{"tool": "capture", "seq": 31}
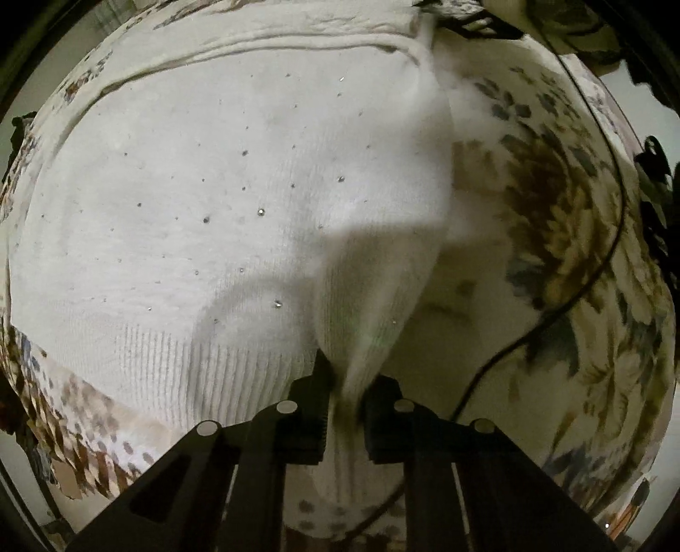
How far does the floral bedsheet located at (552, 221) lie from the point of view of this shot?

I'd estimate 0.158 metres.

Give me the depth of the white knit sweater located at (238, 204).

The camera is 0.152 metres from the white knit sweater located at (238, 204).

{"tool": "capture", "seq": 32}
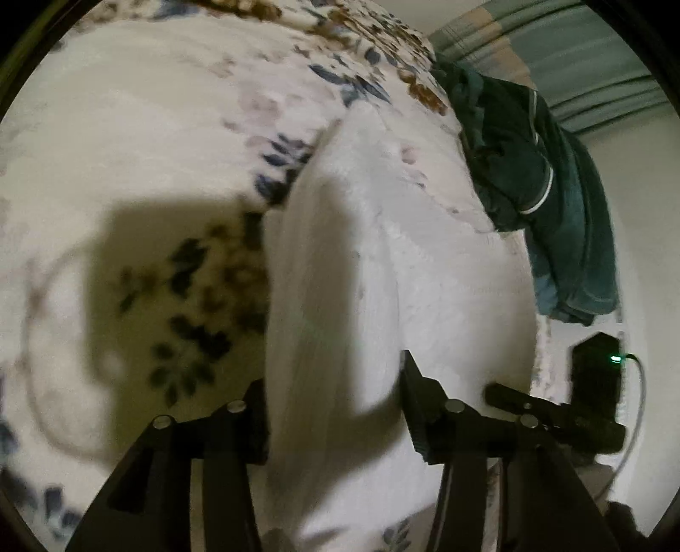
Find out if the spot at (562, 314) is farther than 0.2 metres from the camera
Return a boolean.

true

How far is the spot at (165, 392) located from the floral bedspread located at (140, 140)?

Roughly 0.132 metres.

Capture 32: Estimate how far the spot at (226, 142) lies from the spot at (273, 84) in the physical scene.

It's about 0.083 metres.

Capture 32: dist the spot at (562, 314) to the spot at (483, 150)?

The distance is about 0.481 metres.

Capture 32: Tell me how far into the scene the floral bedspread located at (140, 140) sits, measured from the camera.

The camera is 0.095 metres from the floral bedspread located at (140, 140).

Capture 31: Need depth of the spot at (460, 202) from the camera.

Somewhere near 0.157 metres.

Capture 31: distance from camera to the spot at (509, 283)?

It's roughly 0.150 metres from the lens.

